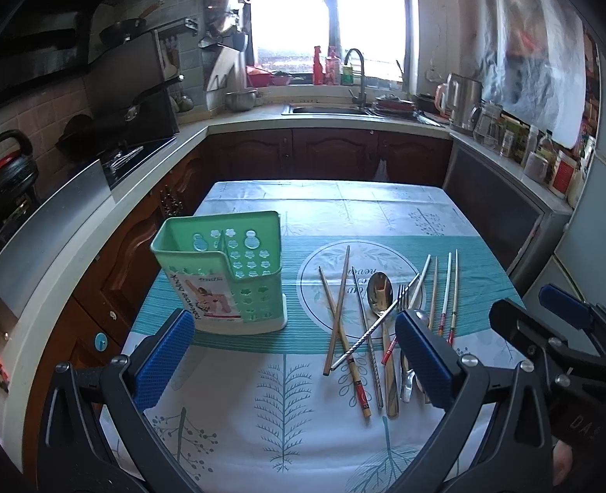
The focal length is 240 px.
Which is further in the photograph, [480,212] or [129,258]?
[480,212]

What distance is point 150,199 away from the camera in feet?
1.947

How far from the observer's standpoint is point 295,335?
323 millimetres

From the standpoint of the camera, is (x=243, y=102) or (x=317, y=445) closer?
(x=317, y=445)

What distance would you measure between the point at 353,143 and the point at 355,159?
0.254ft

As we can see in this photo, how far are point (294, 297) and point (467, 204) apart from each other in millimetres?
1036

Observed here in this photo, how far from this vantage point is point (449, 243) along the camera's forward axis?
474 mm

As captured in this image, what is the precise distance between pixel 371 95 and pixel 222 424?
187.0cm

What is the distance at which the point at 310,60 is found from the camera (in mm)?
1367

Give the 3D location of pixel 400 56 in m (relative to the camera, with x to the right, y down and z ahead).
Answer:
(0.789, -1.493, 1.318)

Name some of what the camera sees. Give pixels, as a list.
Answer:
- green utensil holder (224, 281)

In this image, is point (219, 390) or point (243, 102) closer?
point (219, 390)

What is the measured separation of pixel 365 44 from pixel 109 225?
1958mm

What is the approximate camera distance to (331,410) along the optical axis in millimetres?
239

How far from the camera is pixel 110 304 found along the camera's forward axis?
0.412m

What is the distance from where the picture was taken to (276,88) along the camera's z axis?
1366mm

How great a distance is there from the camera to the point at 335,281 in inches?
15.75

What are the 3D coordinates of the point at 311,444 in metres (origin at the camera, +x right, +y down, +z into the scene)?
(0.012, 0.228, 0.204)
